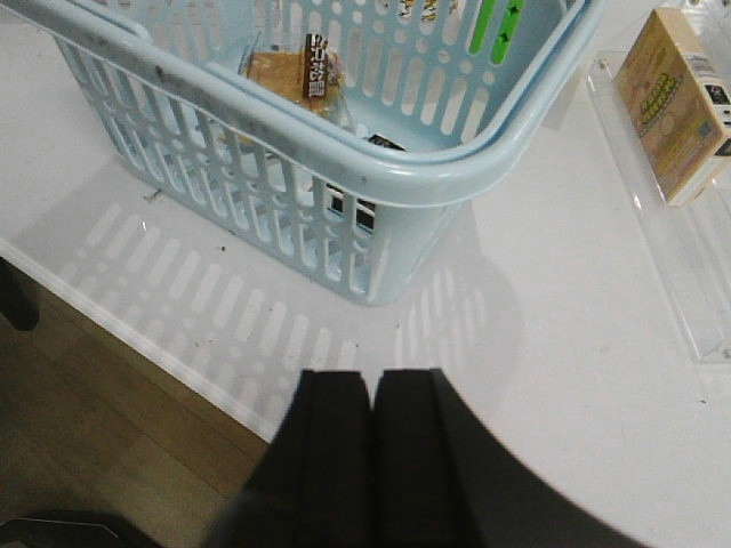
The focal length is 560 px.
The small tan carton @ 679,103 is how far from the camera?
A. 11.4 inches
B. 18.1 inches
B. 18.1 inches
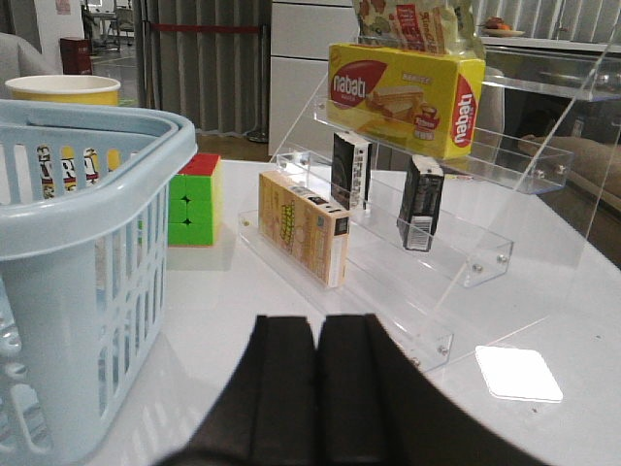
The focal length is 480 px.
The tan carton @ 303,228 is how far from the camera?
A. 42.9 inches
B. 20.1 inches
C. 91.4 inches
B. 20.1 inches
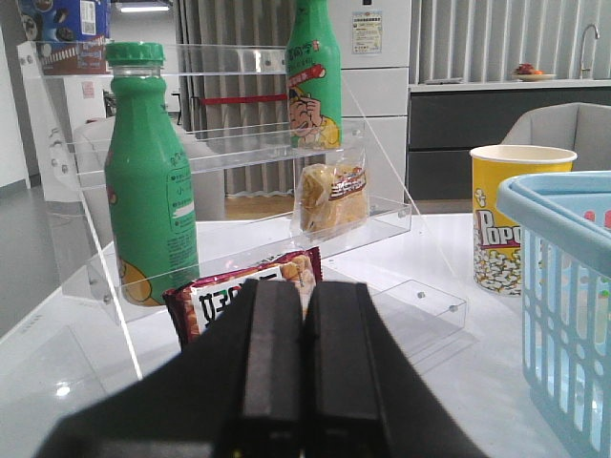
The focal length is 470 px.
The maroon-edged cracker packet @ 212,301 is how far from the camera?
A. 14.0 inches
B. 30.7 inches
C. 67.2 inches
A. 14.0 inches
